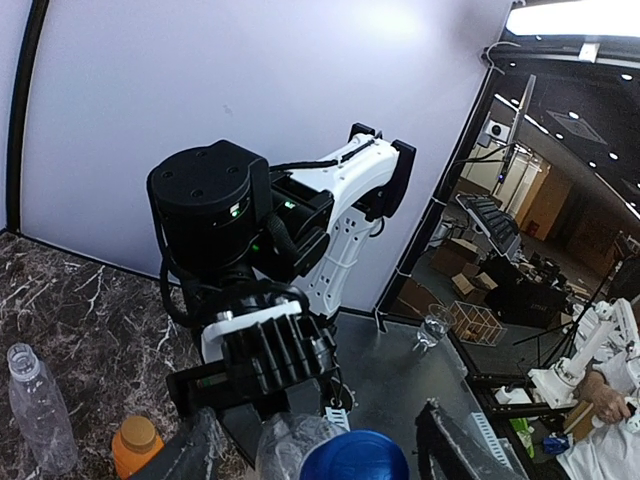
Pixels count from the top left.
<question>From this vantage point, how far off is the spot at (102, 106)?</question>
<answer>598 mm</answer>
<question>What's the straight distance from the spot at (387, 33) over to the spot at (453, 172)?</question>
<answer>345 mm</answer>
<question>How far off is the spot at (253, 235) from whoever took this picture?</question>
<answer>222 mm</answer>
<question>How far into the scene is the spot at (96, 227), counting from the camera?</question>
<answer>713 mm</answer>
